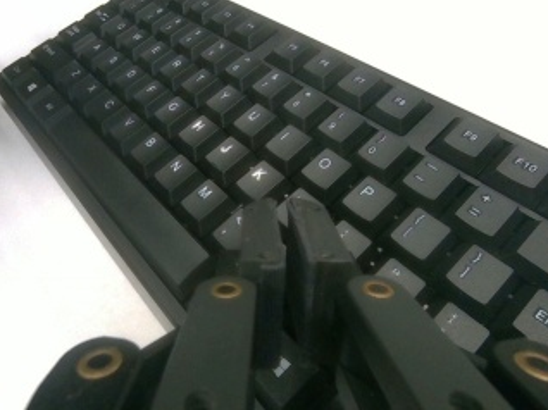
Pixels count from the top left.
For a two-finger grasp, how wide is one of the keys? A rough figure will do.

17 millimetres.

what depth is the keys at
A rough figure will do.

152 millimetres.

